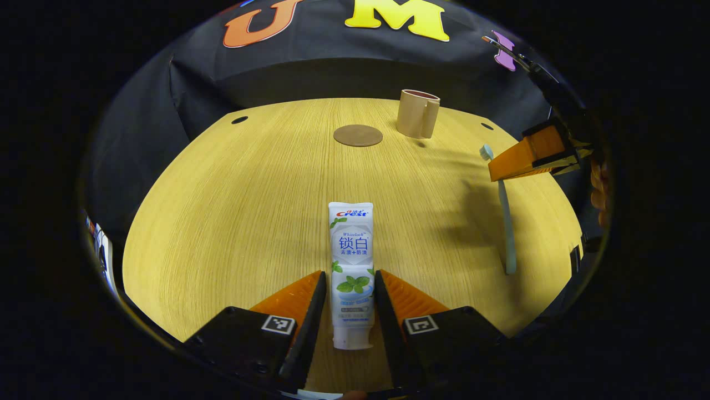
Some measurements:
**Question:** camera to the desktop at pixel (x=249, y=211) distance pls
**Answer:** roughly 172 millimeters

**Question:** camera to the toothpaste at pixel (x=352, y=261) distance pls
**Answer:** roughly 122 millimeters

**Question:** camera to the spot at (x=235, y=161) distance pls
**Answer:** roughly 230 millimeters

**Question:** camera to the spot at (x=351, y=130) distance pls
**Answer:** roughly 288 millimeters

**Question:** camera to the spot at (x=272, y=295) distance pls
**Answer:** roughly 92 millimeters

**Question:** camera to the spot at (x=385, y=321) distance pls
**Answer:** roughly 79 millimeters

